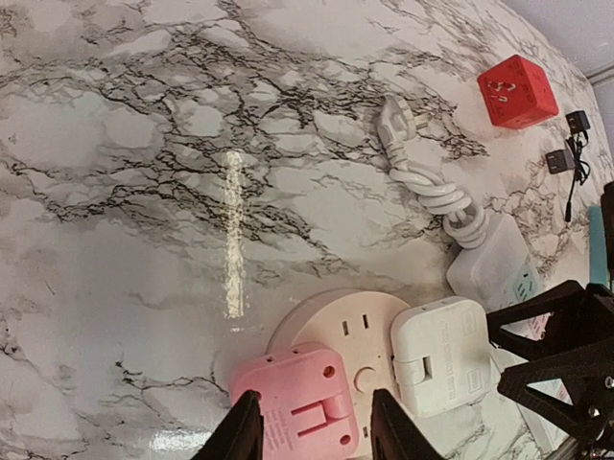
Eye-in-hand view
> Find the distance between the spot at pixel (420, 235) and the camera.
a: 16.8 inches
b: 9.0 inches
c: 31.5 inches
b
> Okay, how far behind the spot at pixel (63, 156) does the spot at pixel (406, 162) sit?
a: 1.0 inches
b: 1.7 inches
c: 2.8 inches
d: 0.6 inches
c
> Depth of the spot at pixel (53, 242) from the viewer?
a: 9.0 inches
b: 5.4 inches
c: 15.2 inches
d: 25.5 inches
b
